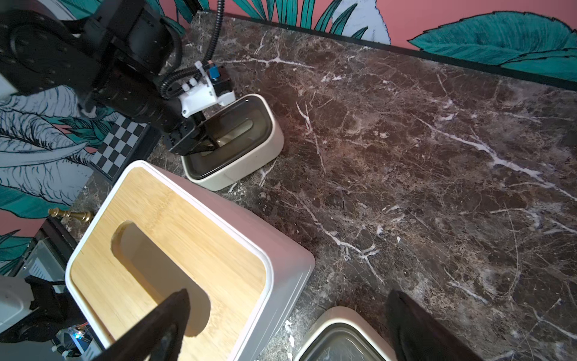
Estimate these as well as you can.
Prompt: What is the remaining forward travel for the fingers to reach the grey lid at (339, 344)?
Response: ~0.085 m

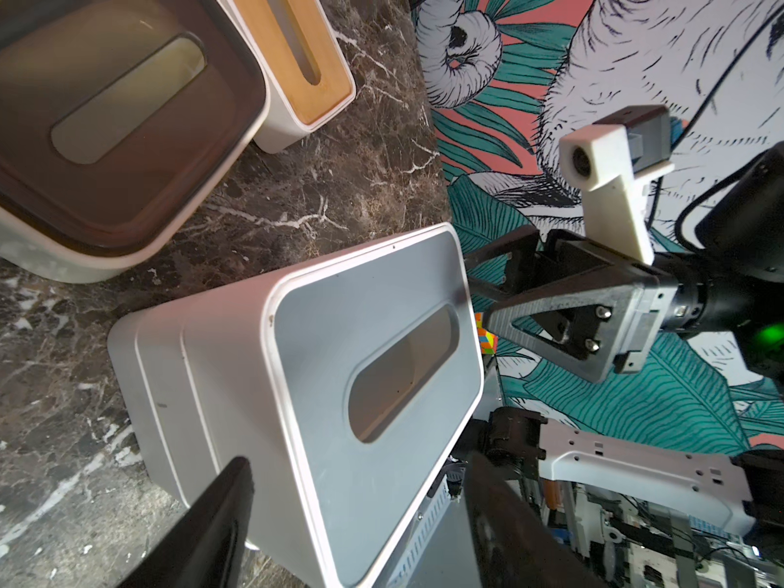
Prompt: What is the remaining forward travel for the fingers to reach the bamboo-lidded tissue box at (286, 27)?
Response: ~0.311 m

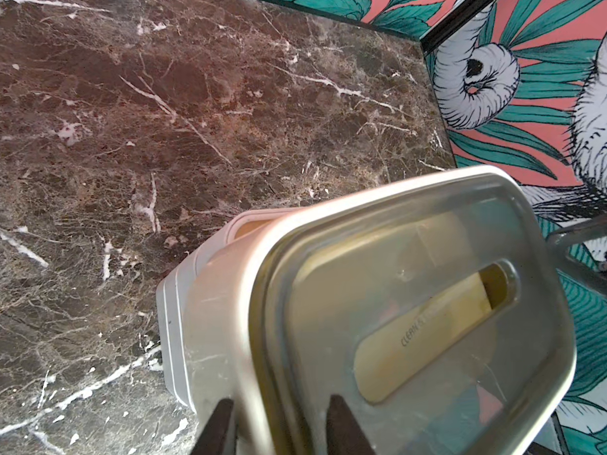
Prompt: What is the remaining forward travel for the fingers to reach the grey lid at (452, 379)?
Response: ~0.034 m

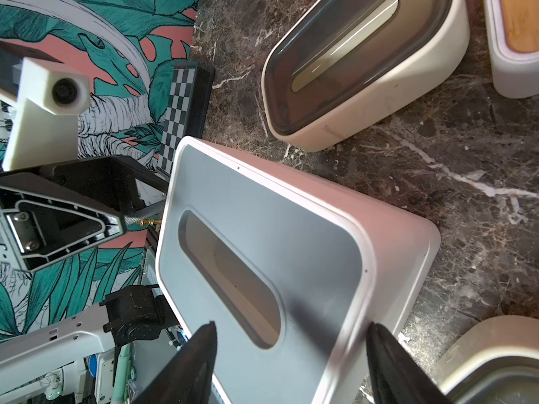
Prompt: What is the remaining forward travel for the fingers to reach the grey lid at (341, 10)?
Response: ~0.217 m

